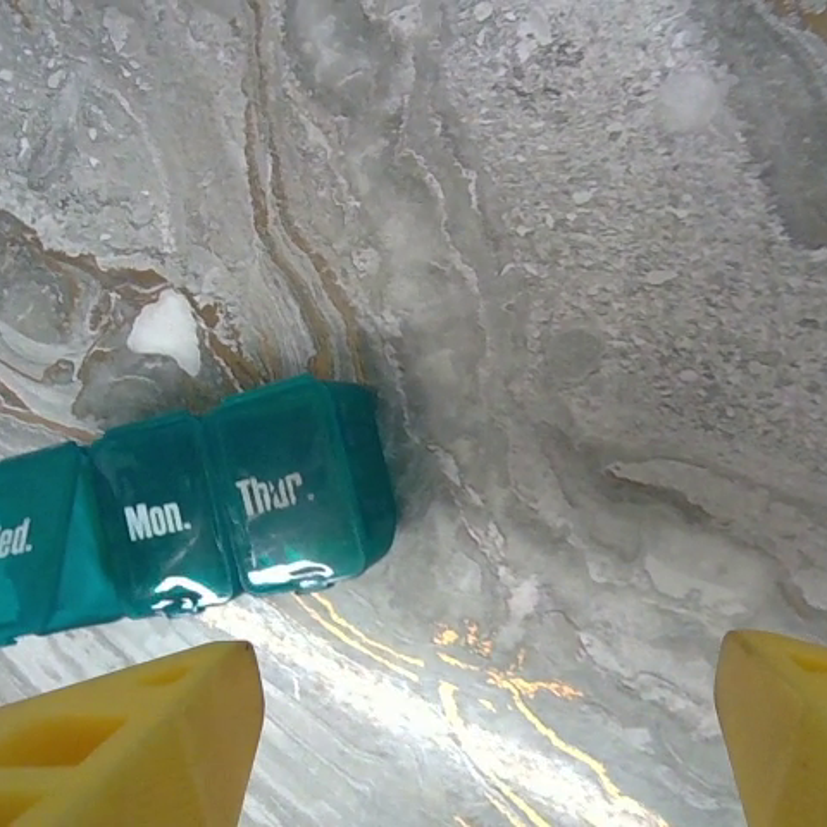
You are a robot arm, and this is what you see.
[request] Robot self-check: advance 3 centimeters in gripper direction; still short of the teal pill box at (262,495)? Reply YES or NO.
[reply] YES
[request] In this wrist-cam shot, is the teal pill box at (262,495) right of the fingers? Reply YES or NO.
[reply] NO
